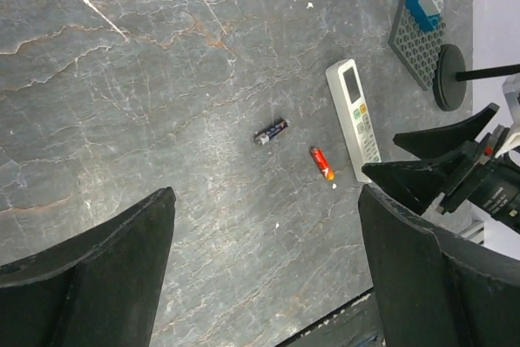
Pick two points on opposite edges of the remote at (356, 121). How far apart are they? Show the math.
Real size ≈ 3.8 cm
Edge pixels: (340, 126), (370, 117)
Apparent size = √((370 - 340)² + (126 - 117)²) = 31 px
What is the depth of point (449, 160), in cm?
34.2
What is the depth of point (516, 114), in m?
0.33
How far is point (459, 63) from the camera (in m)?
0.65
